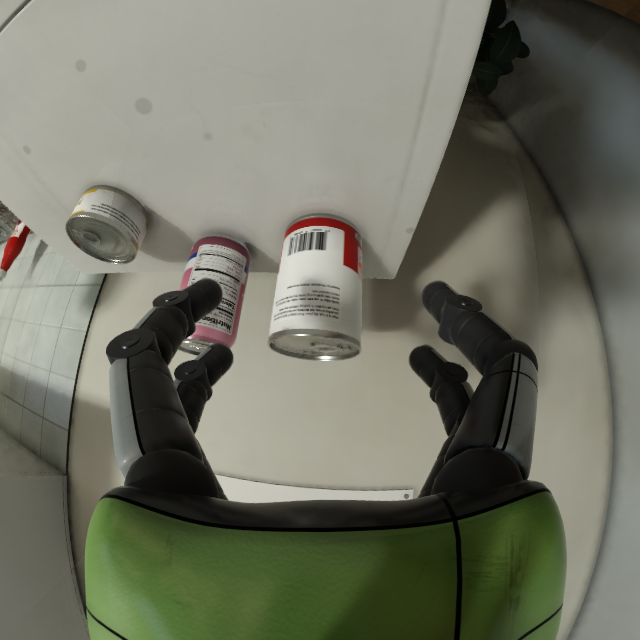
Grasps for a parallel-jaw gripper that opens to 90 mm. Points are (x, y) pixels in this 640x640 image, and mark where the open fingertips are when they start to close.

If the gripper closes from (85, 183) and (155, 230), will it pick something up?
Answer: Yes

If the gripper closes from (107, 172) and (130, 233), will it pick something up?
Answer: No

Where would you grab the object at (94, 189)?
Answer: [[80, 187], [153, 228]]

